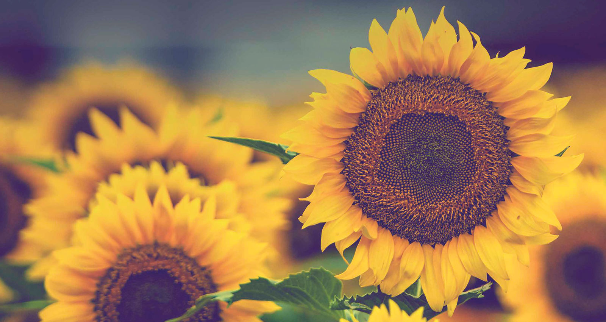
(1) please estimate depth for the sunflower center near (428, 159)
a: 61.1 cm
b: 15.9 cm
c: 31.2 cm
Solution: a: 61.1 cm
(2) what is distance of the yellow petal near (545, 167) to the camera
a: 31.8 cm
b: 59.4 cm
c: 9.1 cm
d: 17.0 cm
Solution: b: 59.4 cm
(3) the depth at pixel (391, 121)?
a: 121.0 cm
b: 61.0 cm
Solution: b: 61.0 cm
